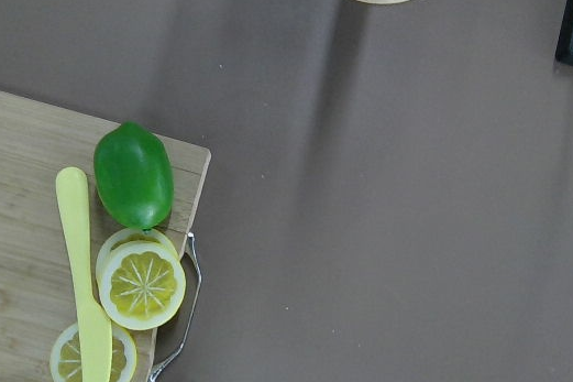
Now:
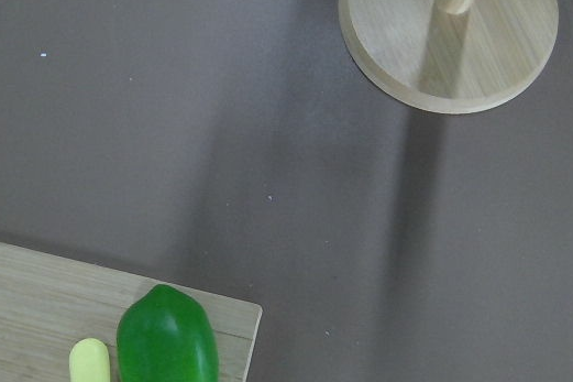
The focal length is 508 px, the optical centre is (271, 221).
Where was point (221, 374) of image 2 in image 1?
[176, 199]
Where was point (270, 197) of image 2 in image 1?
[220, 66]
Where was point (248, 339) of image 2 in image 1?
[198, 174]
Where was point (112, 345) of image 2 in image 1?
[90, 174]
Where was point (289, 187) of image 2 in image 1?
[237, 58]
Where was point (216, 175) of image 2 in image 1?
[176, 45]
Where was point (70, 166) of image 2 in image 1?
[52, 31]
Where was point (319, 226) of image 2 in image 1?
[260, 91]
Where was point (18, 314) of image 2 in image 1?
[12, 147]
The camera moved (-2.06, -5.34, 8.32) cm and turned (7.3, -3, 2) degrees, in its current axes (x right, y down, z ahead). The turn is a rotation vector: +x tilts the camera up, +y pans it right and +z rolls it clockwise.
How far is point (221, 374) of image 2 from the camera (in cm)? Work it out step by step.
Same point in image 1: (176, 199)
Lens distortion: small
Without the rotation = (176, 199) rotated by (-7.3, 3, -2) degrees = (203, 267)
Disparity in y = 267 - 374 = -107 px
Pixels from centre = 267 - 221 = 46 px
Depth = (focal length * move down - pixels from centre * move ahead) / disparity = (508 * (-5.34) - 46 * 8.32) / (-107) = (-2712.72 - 382.72) / (-107) = -3095.44 / (-107) = 28.9 cm
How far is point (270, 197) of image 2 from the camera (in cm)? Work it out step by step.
Same point in image 1: (220, 66)
Lens distortion: small
Without the rotation = (220, 66) rotated by (-7.3, 3, -2) degrees = (244, 136)
Disparity in y = 136 - 197 = -61 px
Pixels from centre = 136 - 221 = -85 px
Depth = (focal length * move down - pixels from centre * move ahead) / disparity = (508 * (-5.34) - (-85) * 8.32) / (-61) = (-2712.72 - (-707.2)) / (-61) = -2005.52 / (-61) = 32.9 cm
